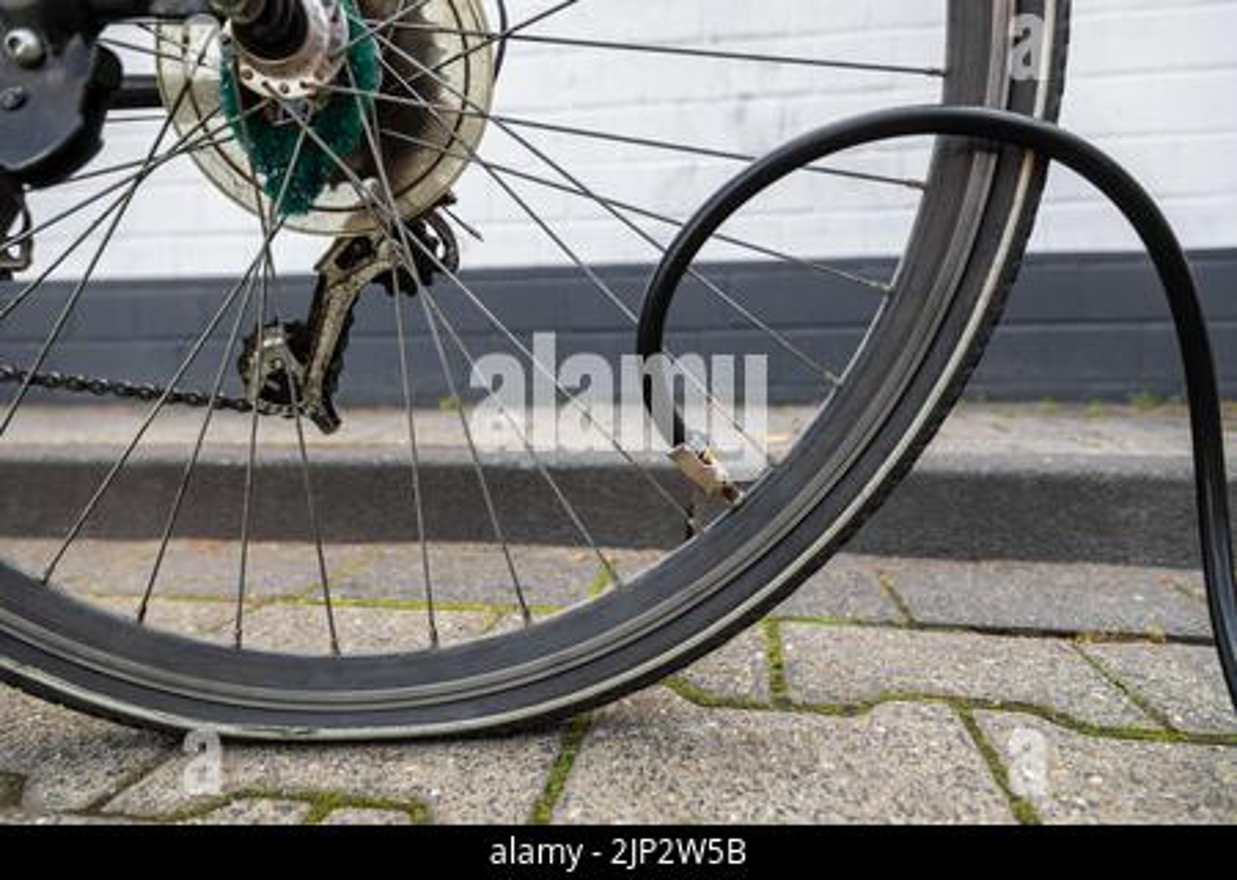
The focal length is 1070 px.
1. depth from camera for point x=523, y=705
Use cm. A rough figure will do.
I'd estimate 46 centimetres.
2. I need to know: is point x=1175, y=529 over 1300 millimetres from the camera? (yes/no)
no
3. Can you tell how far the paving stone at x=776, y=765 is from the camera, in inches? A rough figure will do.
Estimated at 18 inches.
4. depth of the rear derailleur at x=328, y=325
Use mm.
500 millimetres or so.
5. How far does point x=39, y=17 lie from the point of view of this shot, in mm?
Roughly 456 millimetres.
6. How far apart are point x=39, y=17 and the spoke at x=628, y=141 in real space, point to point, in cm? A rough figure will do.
Approximately 26 centimetres.
